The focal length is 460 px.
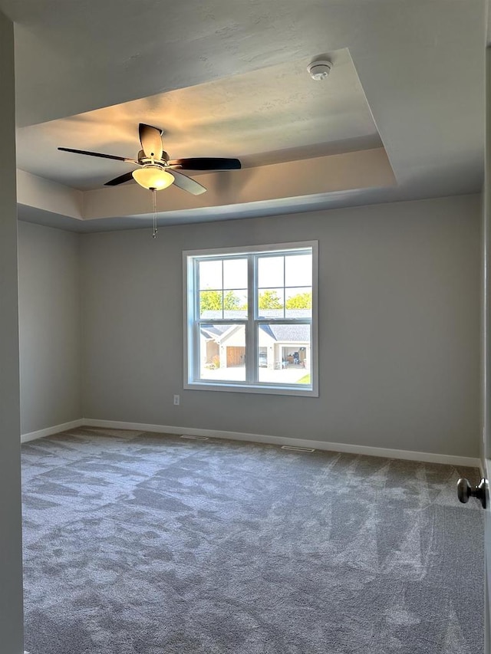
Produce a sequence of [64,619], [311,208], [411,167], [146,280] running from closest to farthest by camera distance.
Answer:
1. [64,619]
2. [411,167]
3. [311,208]
4. [146,280]

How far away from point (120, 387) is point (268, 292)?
7.57 feet

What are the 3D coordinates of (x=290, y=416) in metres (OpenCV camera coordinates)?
(0.49, 0.97, 5.02)

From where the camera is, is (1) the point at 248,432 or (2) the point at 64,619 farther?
(1) the point at 248,432

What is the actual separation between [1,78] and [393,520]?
3.25 metres

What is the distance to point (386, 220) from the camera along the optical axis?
4582 mm

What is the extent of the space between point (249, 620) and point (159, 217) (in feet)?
13.3

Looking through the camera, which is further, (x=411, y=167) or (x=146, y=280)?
(x=146, y=280)

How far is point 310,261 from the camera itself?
5020mm

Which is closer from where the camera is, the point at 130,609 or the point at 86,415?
the point at 130,609

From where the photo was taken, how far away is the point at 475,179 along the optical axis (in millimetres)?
3764

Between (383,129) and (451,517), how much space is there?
2.61 metres

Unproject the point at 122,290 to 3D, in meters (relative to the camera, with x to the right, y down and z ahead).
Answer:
(-1.57, -0.47, 5.89)

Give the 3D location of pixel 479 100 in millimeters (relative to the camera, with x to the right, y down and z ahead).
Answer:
(1235, -1193, 2438)

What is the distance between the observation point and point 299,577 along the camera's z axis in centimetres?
244

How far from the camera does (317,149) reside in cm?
399

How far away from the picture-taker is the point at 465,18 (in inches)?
69.5

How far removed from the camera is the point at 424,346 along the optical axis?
4445 millimetres

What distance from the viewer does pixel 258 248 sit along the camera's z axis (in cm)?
514

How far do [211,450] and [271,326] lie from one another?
1.51 meters

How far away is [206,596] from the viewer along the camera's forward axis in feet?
7.46

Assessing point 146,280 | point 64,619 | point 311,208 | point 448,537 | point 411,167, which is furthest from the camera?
point 146,280

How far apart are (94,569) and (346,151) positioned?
3.66m
